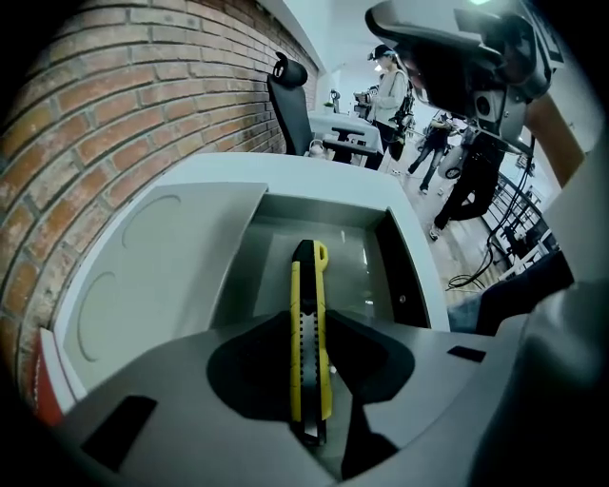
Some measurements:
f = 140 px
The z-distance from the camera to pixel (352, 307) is 11 cm.
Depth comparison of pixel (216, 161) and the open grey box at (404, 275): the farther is pixel (216, 161).
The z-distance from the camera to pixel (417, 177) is 223 cm.
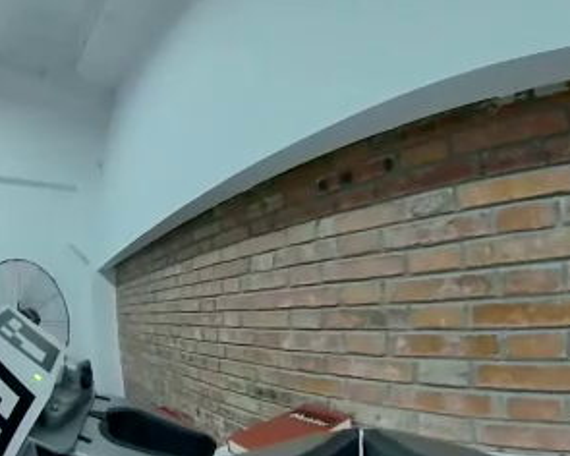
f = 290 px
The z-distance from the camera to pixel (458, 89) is 42 cm.
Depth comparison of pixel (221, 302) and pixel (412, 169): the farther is pixel (221, 302).
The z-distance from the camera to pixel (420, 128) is 57 cm.
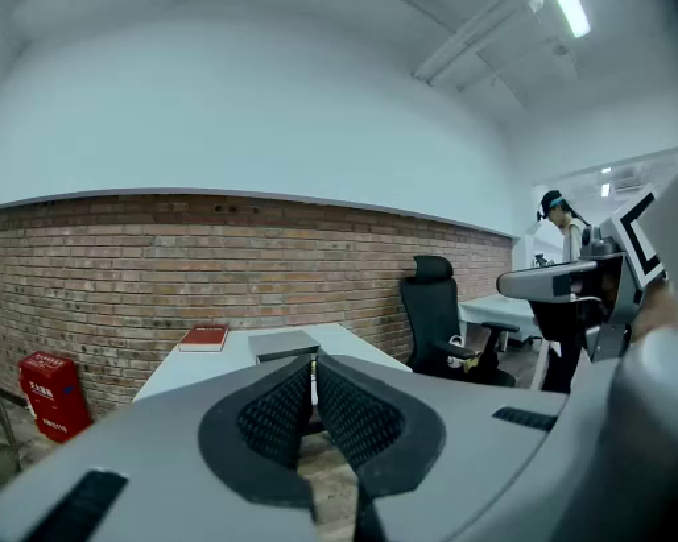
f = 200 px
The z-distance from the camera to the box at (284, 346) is 65 cm.
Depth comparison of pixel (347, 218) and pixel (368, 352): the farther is pixel (347, 218).
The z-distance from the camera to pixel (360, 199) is 102 cm.
